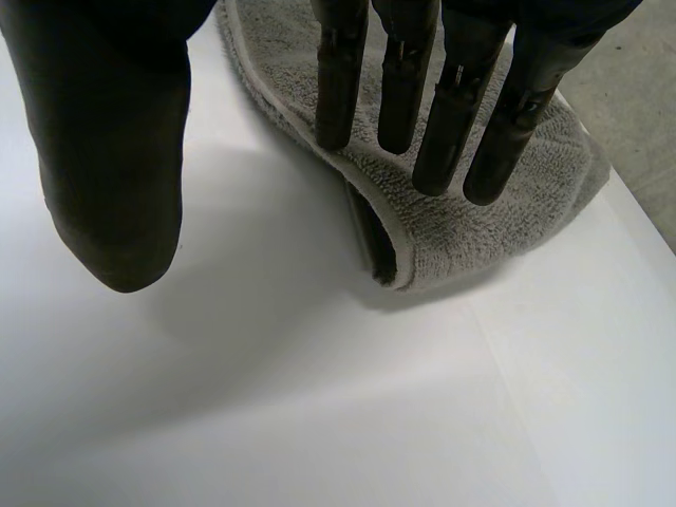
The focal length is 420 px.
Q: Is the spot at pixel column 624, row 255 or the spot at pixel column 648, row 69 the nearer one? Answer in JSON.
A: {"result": "spot at pixel column 624, row 255"}
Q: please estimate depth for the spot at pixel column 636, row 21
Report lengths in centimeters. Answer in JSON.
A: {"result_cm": 64.2}
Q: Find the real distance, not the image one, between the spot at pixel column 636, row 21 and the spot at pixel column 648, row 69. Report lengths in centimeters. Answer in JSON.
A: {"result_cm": 8.2}
